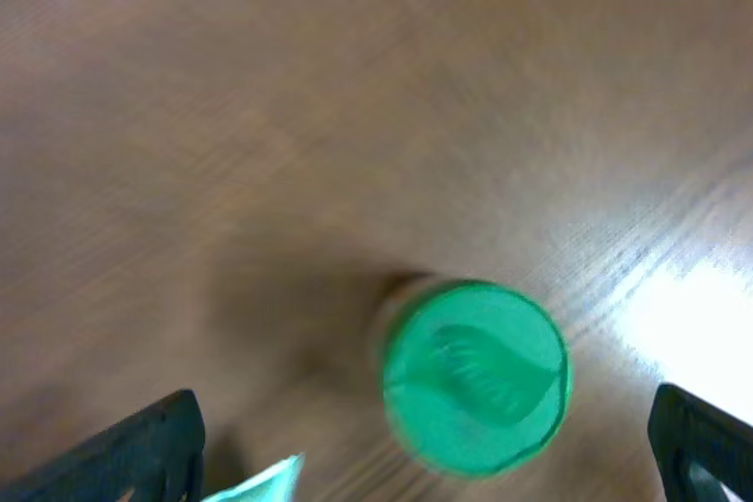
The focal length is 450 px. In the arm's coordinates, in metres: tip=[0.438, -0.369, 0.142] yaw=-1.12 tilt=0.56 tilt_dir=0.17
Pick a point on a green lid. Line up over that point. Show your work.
Green lid: at (476, 377)
Where the gripper would land: (397, 366)
Gap right in the picture ≈ 0.027 m
Gap up in the picture ≈ -0.004 m
Picture right, in the arm's axes = (cos(yaw), sin(yaw)) = (cos(-1.12), sin(-1.12)) = (0.436, -0.900)
Picture up, in the arm's axes = (-sin(yaw), cos(yaw)) = (0.900, 0.436)
Move = gap right × picture right + gap up × picture up = 0.027 × (0.436, -0.900) + (-0.004) × (0.900, 0.436) = (0.008, -0.026) m
Target = tip + move = (0.438, -0.369) + (0.008, -0.026) = (0.446, -0.395) m
Distance to move = √(0.008² + (-0.026)²) = 0.027 m
Lined up to begin with (within 0.02 m)? 0.027 ≥ 0.02, so no
